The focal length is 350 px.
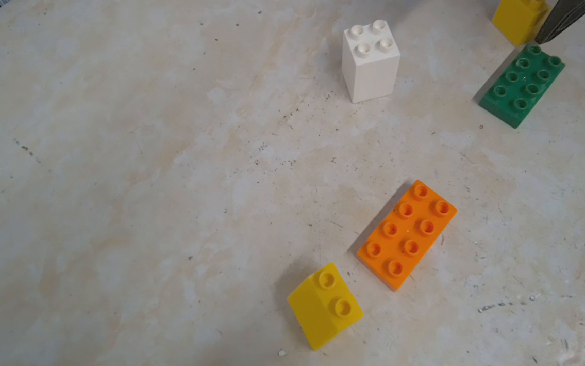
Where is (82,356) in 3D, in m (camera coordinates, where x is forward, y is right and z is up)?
(0.204, -0.121, -0.094)

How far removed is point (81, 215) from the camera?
9.41 inches

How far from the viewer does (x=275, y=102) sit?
10.40 inches

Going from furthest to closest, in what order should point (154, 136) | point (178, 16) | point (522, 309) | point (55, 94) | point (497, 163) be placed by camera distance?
point (178, 16) → point (55, 94) → point (154, 136) → point (497, 163) → point (522, 309)

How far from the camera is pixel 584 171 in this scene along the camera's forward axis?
22.7 cm

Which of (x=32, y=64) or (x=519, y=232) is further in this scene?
(x=32, y=64)

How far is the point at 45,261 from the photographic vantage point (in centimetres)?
22.8

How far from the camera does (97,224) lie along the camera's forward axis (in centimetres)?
23.5

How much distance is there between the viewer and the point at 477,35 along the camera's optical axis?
10.91 inches

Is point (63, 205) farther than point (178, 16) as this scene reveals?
No

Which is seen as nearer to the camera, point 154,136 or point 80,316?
point 80,316

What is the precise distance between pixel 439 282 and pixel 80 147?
0.264 meters

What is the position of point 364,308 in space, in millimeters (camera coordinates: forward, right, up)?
(203, 43, -70)

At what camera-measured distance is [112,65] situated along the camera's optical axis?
0.953ft

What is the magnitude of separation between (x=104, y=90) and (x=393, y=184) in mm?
234

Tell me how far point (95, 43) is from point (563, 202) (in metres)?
0.375

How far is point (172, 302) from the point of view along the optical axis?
212 millimetres

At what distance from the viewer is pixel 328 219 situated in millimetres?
226

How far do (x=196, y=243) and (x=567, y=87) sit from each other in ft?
0.949

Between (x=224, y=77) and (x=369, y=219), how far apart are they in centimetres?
15.4

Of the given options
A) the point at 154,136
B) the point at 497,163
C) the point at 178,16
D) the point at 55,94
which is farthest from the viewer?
the point at 178,16

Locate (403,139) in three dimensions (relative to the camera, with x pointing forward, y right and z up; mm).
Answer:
(244, 80, 29)

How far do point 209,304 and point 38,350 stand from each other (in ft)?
0.334
